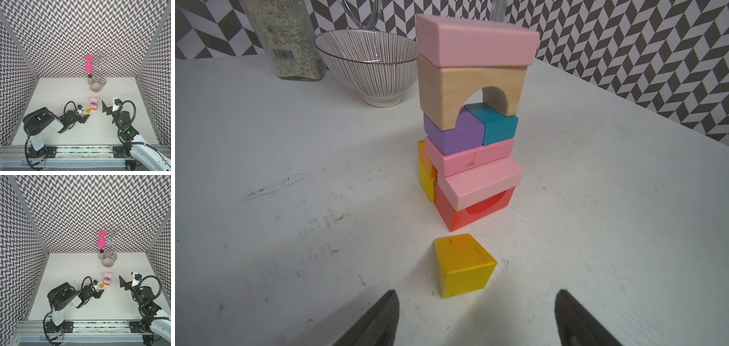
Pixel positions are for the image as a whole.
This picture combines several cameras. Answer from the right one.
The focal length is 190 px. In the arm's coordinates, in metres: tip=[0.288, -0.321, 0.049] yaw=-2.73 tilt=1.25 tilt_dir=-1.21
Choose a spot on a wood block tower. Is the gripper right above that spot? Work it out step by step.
Wood block tower: at (472, 126)
Where the gripper would land: (465, 321)
Gap right in the picture: about -0.006 m, after correcting for the viewing angle (in raw pixels, the point is right of the landing spot)
Gap up in the picture: about 0.083 m
Picture right, in the arm's axes = (cos(yaw), sin(yaw)) = (cos(-2.73), sin(-2.73)) = (-0.916, -0.400)
Picture up, in the arm's axes = (-sin(yaw), cos(yaw)) = (0.400, -0.916)
Move = gap right * picture right + gap up * picture up = -0.006 * (-0.916, -0.400) + 0.083 * (0.400, -0.916) = (0.039, -0.074) m
New position = tip + move = (0.288, -0.321) + (0.039, -0.074) = (0.327, -0.395) m
Distance to move = sqrt(0.039^2 + (-0.074)^2) = 0.084 m
Lined up (within 0.02 m)? 0.084 >= 0.02, so no
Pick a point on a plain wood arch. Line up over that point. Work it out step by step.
Plain wood arch: at (442, 90)
Where the gripper would land: (465, 321)
Gap right in the picture: about -0.024 m
Gap up in the picture: about 0.075 m
Picture right, in the arm's axes = (cos(yaw), sin(yaw)) = (cos(-2.73), sin(-2.73)) = (-0.916, -0.400)
Picture up, in the arm's axes = (-sin(yaw), cos(yaw)) = (0.400, -0.916)
Move = gap right * picture right + gap up * picture up = -0.024 * (-0.916, -0.400) + 0.075 * (0.400, -0.916) = (0.052, -0.059) m
New position = tip + move = (0.288, -0.321) + (0.052, -0.059) = (0.340, -0.380) m
Distance to move = sqrt(0.052^2 + (-0.059)^2) = 0.079 m
Lined up already (within 0.02 m)? 0.079 >= 0.02, so no
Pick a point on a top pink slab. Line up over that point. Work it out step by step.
Top pink slab: at (477, 42)
Where the gripper would land: (465, 321)
Gap right in the picture: about -0.008 m, after correcting for the viewing angle (in raw pixels, the point is right of the landing spot)
Gap up in the picture: about 0.086 m
Picture right, in the arm's axes = (cos(yaw), sin(yaw)) = (cos(-2.73), sin(-2.73)) = (-0.916, -0.400)
Picture up, in the arm's axes = (-sin(yaw), cos(yaw)) = (0.400, -0.916)
Move = gap right * picture right + gap up * picture up = -0.008 * (-0.916, -0.400) + 0.086 * (0.400, -0.916) = (0.042, -0.076) m
New position = tip + move = (0.288, -0.321) + (0.042, -0.076) = (0.330, -0.397) m
Distance to move = sqrt(0.042^2 + (-0.076)^2) = 0.087 m
Lined up already (within 0.02 m)? 0.087 >= 0.02, so no
